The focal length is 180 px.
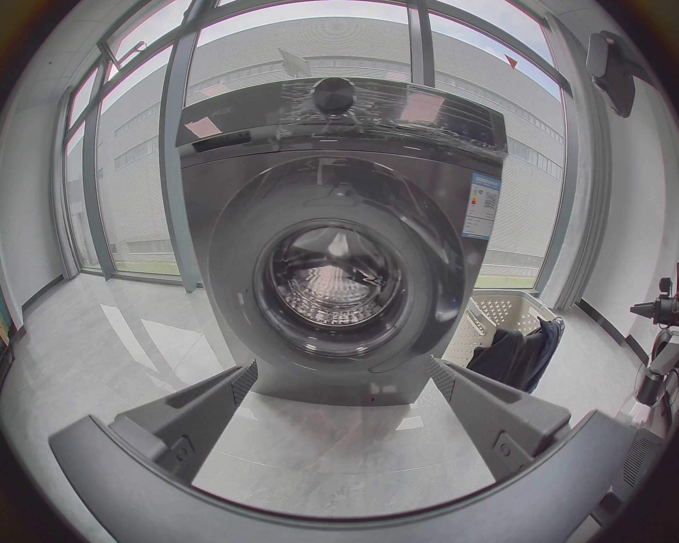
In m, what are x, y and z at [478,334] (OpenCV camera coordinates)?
(0.453, 0.208, 0.491)

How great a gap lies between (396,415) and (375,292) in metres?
0.495

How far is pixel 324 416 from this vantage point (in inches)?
20.20

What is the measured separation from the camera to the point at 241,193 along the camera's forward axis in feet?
0.853

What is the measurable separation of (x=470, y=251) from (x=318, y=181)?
0.290m

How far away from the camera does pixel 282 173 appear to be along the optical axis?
10.02 inches

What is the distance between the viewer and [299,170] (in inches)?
9.94

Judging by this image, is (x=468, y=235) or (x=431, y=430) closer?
(x=468, y=235)

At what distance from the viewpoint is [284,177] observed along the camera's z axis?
25.9 cm

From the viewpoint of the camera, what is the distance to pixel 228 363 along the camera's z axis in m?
0.663

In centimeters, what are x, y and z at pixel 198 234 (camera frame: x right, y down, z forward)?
(-27.8, -7.2, 30.7)

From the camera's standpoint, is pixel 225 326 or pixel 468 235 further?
pixel 225 326

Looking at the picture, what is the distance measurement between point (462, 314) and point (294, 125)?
471 millimetres

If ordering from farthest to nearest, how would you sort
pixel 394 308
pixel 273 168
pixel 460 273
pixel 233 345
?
pixel 233 345 > pixel 394 308 > pixel 460 273 > pixel 273 168

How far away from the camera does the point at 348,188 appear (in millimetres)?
264

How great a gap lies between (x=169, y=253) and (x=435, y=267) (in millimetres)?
1741

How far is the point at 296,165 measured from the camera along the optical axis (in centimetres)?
24.9

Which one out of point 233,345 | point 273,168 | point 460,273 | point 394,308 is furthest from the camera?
point 233,345

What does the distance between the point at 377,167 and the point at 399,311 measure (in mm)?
271

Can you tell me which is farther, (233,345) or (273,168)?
(233,345)

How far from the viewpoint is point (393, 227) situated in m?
0.288

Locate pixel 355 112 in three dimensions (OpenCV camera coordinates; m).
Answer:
(0.023, -0.219, 0.205)

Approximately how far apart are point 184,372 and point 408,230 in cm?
96.6
